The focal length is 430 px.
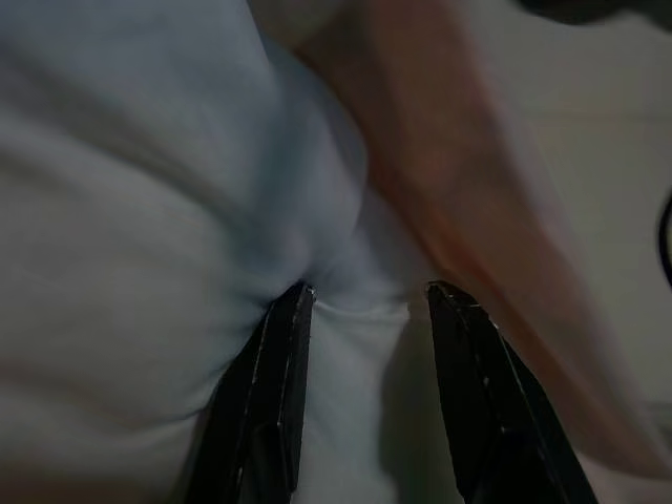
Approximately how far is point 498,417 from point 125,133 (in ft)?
0.25

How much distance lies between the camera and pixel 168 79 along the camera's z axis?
0.251 feet

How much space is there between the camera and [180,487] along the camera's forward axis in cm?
7.7

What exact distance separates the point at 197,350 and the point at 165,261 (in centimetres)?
1.7

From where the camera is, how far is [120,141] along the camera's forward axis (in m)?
0.07

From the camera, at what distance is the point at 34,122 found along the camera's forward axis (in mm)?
60

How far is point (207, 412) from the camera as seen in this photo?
0.08m

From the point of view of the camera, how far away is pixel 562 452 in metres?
0.06

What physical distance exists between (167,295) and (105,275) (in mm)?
10

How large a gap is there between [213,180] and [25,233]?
3.0 centimetres

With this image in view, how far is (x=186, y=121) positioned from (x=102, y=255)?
0.03 metres

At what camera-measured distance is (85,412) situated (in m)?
0.07

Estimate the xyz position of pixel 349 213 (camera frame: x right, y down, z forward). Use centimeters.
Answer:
(0.2, -0.9, 10.0)

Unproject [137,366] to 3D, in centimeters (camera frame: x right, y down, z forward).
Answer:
(-3.2, 1.8, 6.8)

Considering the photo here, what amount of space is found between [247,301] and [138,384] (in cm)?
2.4

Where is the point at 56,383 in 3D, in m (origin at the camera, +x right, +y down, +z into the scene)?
(-0.041, 0.019, 0.062)

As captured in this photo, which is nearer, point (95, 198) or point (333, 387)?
point (95, 198)

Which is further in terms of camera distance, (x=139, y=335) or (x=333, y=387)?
(x=333, y=387)

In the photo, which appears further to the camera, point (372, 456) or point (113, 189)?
point (372, 456)

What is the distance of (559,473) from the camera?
63mm

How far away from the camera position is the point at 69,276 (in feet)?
0.21
